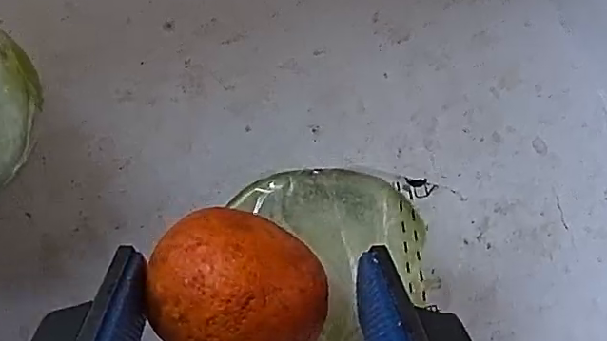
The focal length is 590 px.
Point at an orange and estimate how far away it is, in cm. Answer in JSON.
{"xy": [237, 293], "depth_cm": 10.4}
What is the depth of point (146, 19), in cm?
20.0
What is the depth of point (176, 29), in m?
0.200
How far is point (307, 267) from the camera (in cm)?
11.2
